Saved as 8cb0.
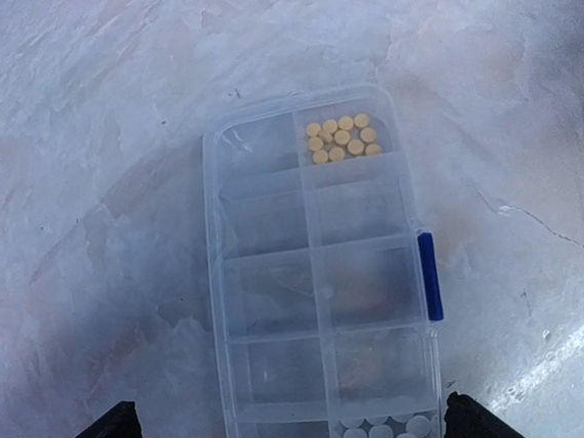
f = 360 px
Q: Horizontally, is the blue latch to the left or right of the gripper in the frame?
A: right
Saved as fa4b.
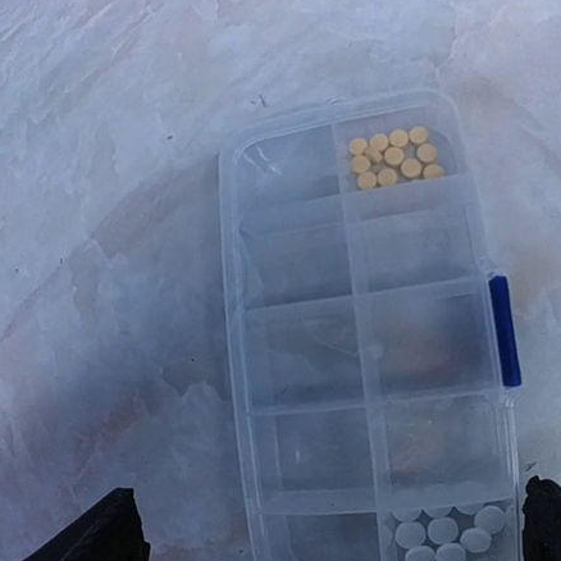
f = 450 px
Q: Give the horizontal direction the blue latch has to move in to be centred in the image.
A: left
